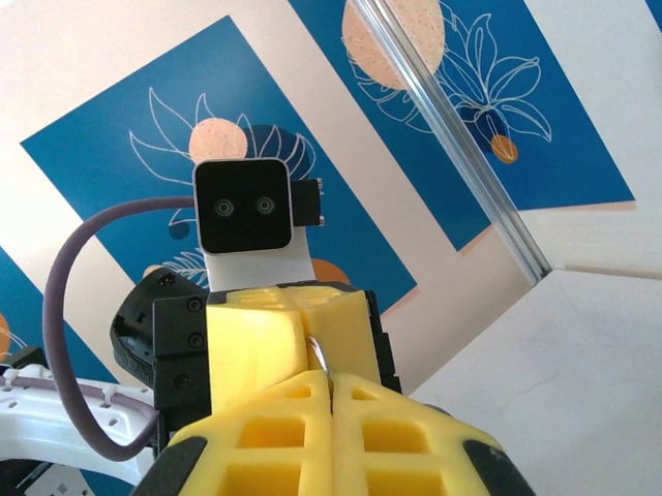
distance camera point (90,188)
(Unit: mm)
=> Roughly 681 mm from the viewpoint.
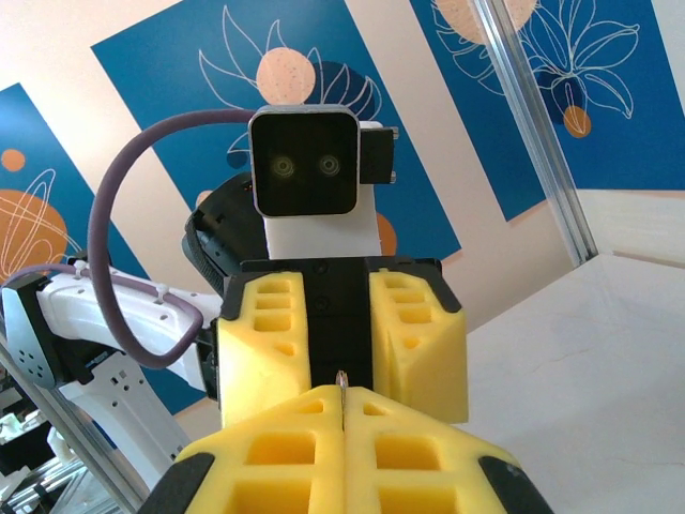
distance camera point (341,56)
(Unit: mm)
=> Roughly 745 mm from the viewpoint.
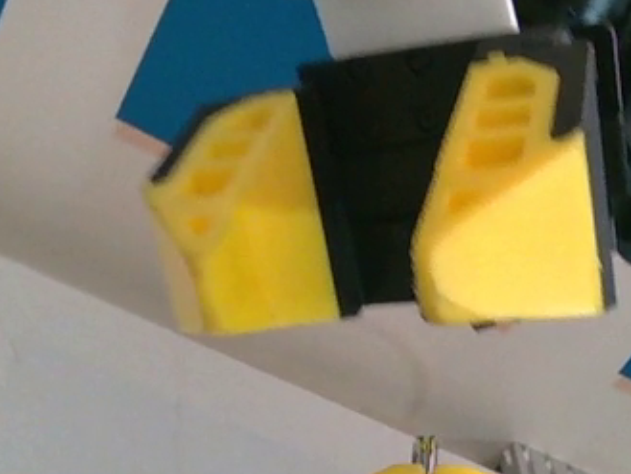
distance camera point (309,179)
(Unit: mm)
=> Roughly 180 mm from the viewpoint.
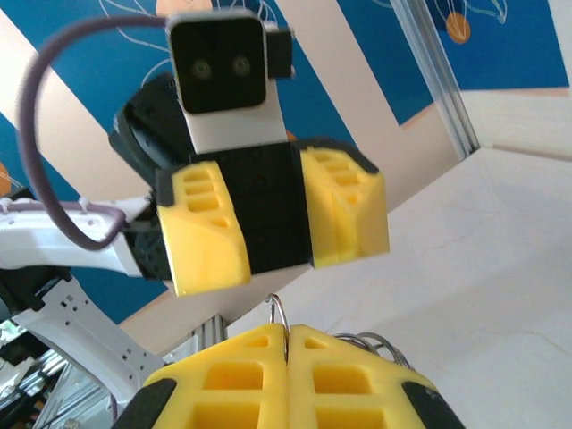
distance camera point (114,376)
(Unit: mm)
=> Roughly 457 mm from the viewpoint.
